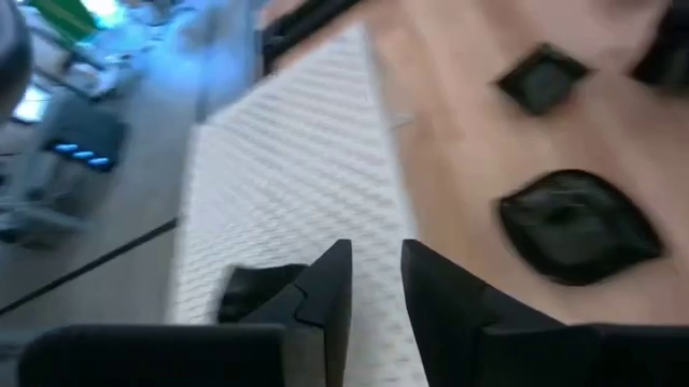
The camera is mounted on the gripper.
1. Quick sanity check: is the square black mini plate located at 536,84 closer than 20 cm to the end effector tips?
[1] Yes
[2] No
2
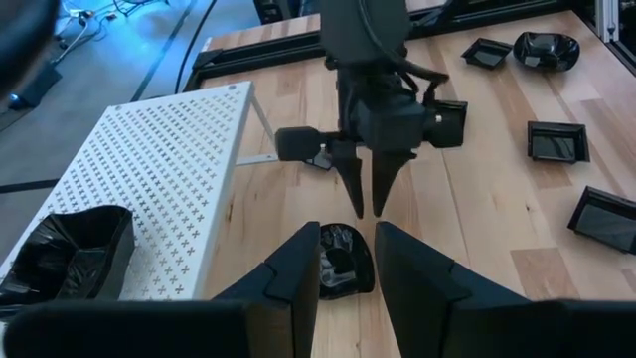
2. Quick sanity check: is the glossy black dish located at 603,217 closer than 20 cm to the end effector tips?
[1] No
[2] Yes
1
